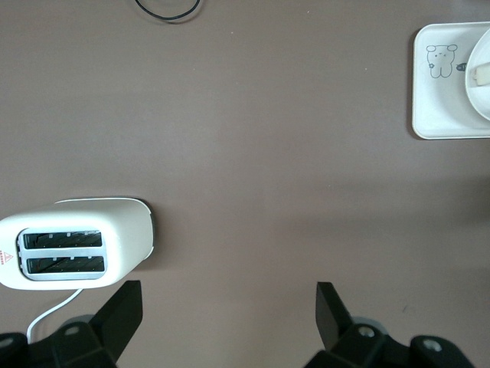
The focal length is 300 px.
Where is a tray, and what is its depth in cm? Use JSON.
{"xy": [442, 113], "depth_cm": 59.1}
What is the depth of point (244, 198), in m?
0.622
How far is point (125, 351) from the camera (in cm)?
66.2
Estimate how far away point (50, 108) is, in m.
0.610
